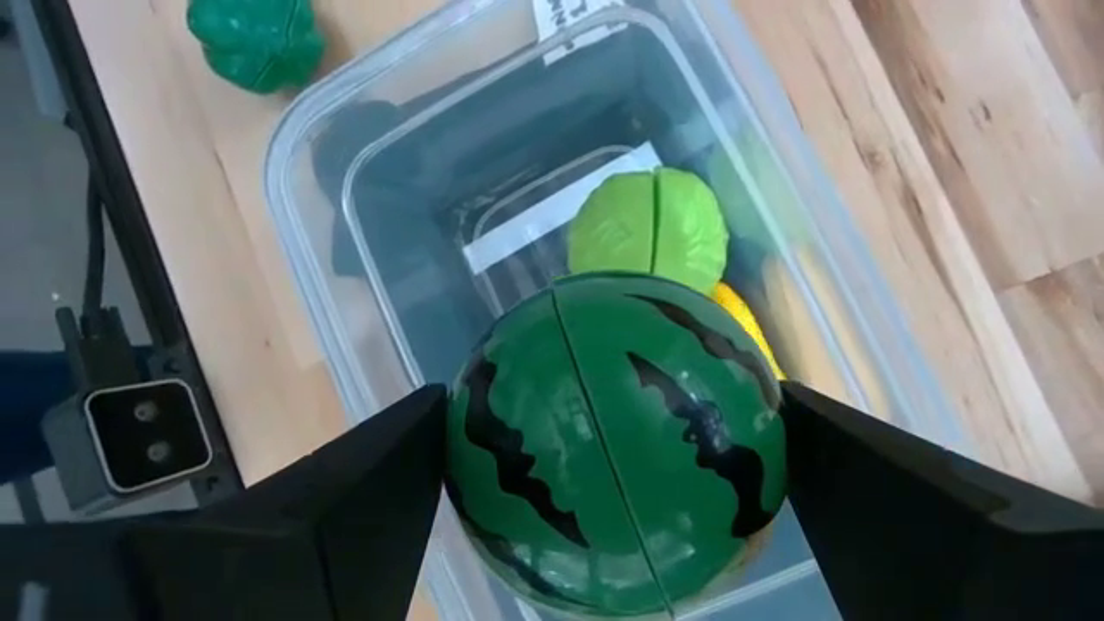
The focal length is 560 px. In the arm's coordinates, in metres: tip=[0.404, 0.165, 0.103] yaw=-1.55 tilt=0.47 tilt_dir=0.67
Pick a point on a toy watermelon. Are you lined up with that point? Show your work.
Toy watermelon: pixel (614, 482)
Spot straight below the gripper: (618, 407)
Gap right in the image ≈ 0.006 m
Gap up in the image ≈ -0.005 m
Image right, in the arm's axes = (cos(yaw), sin(yaw)) = (cos(-1.55), sin(-1.55)) = (0.021, -1.000)
Image up, in the arm's axes = (-sin(yaw), cos(yaw)) = (1.000, 0.021)
Move = gap right × image right + gap up × image up = 0.006 × (0.021, -1.000) + (-0.005) × (1.000, 0.021) = (-0.005, -0.006) m
Target = tip + move = (0.404, 0.165) + (-0.005, -0.006) = (0.399, 0.159) m
Length of the move = √((-0.005)² + (-0.006)²) = 0.008 m
Lined up (within 0.02 m)? 0.008 < 0.02, so yes
